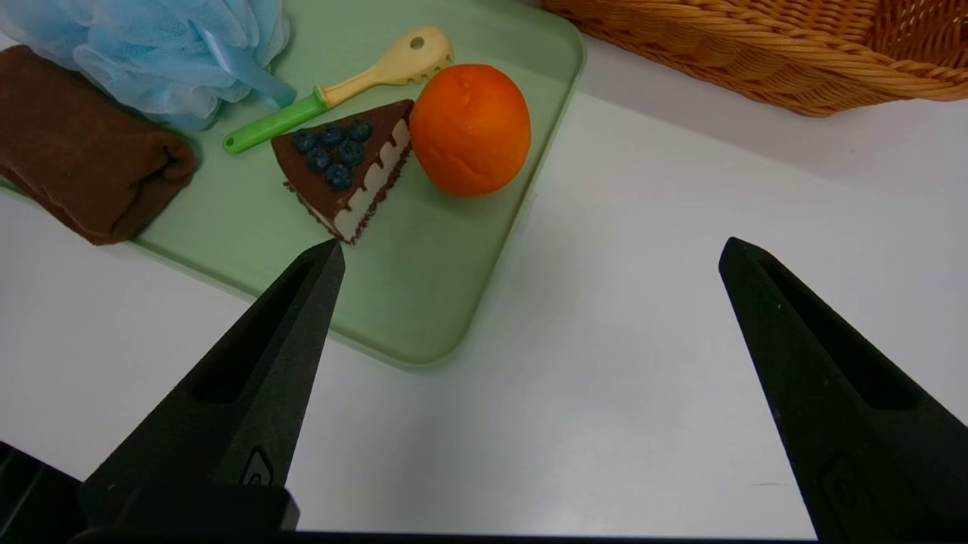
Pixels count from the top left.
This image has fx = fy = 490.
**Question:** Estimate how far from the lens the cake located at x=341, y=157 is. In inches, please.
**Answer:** 11.4

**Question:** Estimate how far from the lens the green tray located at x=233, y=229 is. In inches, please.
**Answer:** 13.1

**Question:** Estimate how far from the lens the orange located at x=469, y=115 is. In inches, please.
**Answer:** 10.5

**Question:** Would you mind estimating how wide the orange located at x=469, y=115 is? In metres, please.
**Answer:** 0.069

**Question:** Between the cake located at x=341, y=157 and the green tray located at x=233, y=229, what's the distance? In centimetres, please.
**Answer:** 10.4

